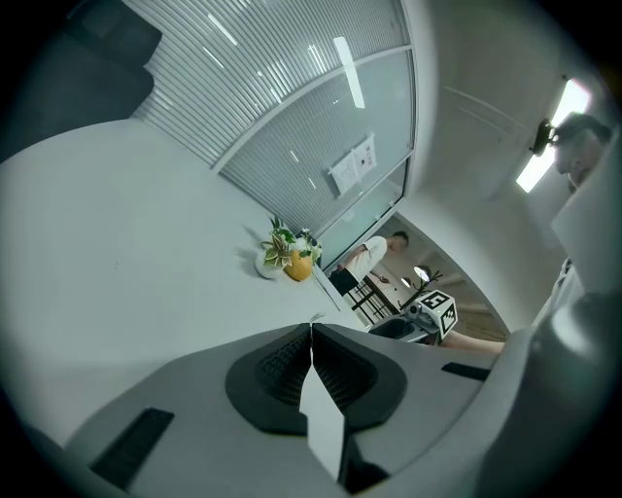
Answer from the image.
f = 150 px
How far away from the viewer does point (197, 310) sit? ~130 mm.
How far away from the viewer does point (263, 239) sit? ~468 mm.
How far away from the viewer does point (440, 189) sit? ~1994 mm.
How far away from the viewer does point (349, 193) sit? ~1276 mm.
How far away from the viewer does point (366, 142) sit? ~932 mm.
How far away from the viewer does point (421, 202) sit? ~2088 mm.
